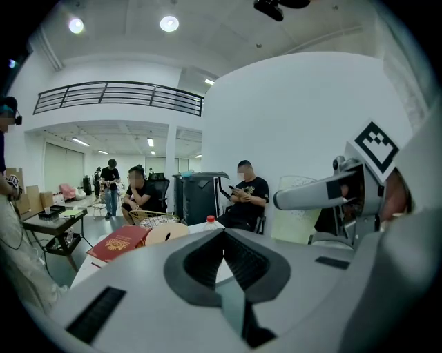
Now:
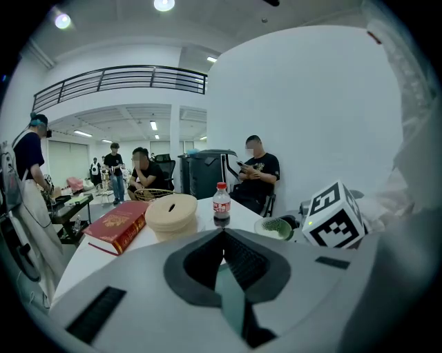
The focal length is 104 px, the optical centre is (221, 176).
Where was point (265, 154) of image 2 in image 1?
[255, 178]
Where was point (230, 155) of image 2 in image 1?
[222, 178]
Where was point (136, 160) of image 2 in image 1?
[132, 179]
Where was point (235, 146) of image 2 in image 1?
[228, 169]
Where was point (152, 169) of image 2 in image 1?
[147, 188]
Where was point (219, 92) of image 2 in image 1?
[214, 115]
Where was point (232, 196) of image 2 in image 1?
[224, 218]
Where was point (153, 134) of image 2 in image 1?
[149, 150]
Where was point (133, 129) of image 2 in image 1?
[130, 144]
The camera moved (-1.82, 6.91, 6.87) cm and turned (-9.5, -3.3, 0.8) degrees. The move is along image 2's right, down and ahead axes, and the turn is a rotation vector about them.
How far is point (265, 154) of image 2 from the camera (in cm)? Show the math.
Same point in image 1: (255, 178)
Lens distortion: small
Without the rotation = (255, 178) rotated by (9.5, 3.3, -0.8) degrees = (262, 160)
Shift in y = 160 - 154 = 6 px, too small to triangulate
Depth by eye ≈ 116.7 cm
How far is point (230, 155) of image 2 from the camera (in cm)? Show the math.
Same point in image 1: (222, 178)
Lens distortion: small
Without the rotation = (222, 178) rotated by (9.5, 3.3, -0.8) degrees = (228, 161)
Shift in y = 161 - 155 = 6 px, too small to triangulate
Depth by eye ≈ 141.4 cm
